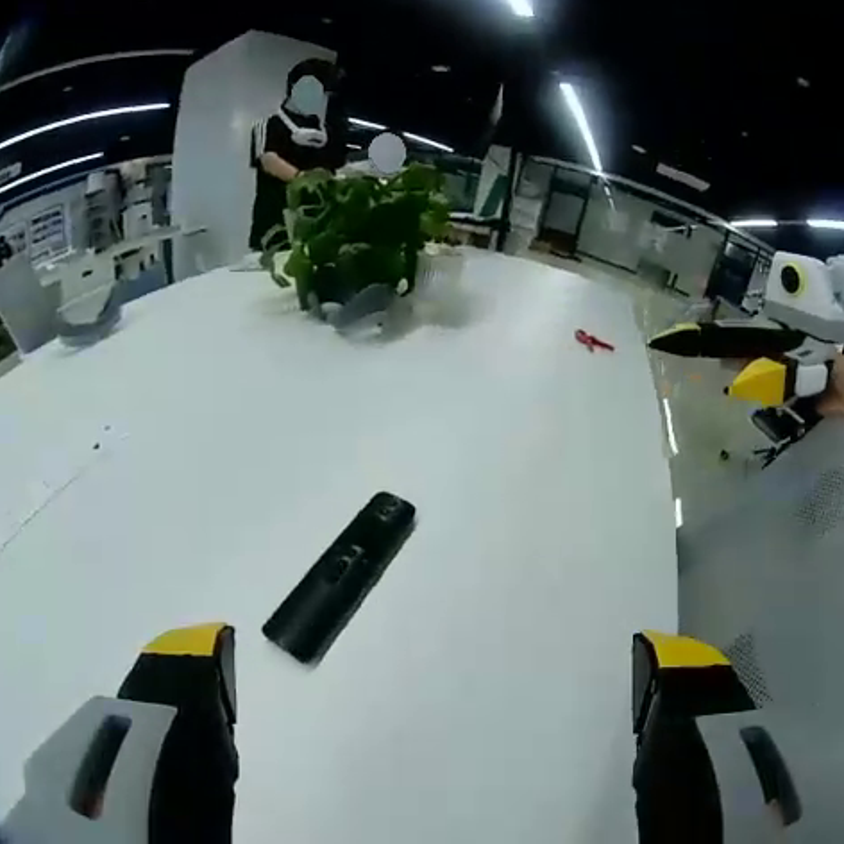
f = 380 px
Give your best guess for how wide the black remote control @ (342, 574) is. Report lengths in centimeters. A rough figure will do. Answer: 4
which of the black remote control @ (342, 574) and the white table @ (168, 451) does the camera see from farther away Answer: white table
